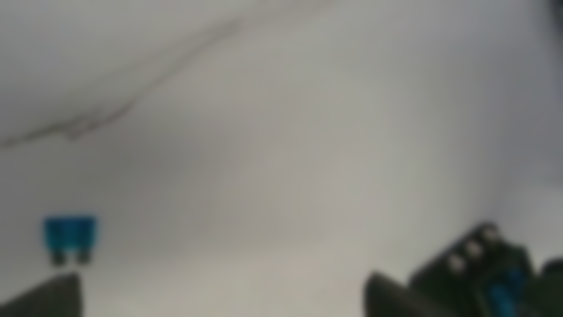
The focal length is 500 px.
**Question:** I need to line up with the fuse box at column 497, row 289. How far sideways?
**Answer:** 148 millimeters right or so.

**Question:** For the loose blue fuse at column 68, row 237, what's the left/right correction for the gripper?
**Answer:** 53 millimeters left, roughly.

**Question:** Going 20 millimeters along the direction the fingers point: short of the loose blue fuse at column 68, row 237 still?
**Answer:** yes

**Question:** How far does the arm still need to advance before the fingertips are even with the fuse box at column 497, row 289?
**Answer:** About 55 millimeters along the axis.

